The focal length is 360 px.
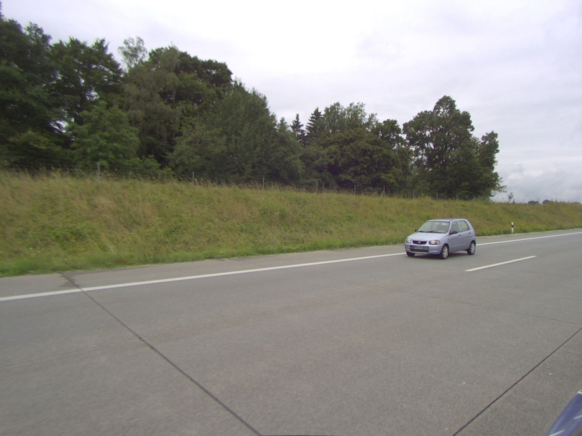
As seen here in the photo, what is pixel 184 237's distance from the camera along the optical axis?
1665 centimetres

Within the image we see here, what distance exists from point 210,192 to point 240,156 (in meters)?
10.2

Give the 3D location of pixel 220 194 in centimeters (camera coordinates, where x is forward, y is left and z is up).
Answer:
(2157, 415, 137)

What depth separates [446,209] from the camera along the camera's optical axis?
3733 cm

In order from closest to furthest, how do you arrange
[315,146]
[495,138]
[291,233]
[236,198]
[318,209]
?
[291,233] < [236,198] < [318,209] < [315,146] < [495,138]

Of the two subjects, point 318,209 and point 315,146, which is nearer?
point 318,209

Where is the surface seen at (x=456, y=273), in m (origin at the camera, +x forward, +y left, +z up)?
(9.26, -4.29, -1.39)

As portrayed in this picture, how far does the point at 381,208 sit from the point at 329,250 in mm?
15129

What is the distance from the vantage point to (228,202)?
20.9m

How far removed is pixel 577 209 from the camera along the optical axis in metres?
78.2

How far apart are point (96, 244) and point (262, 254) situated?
253 inches

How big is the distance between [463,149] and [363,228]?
3820 centimetres

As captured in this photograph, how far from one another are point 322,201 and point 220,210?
8904mm

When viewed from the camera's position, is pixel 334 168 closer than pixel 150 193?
No

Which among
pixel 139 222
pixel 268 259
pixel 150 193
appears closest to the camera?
pixel 268 259

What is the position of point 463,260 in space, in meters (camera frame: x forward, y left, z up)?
(12.17, -5.89, -1.39)

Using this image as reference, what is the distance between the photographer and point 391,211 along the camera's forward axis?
29895 mm

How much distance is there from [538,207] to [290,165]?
1886 inches

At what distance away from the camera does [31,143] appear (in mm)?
30318

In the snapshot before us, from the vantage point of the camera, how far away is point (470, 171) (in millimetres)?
57592

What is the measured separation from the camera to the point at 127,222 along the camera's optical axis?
53.4 ft

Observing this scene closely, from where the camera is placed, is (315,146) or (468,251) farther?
(315,146)

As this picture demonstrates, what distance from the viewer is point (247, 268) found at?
34.1 feet
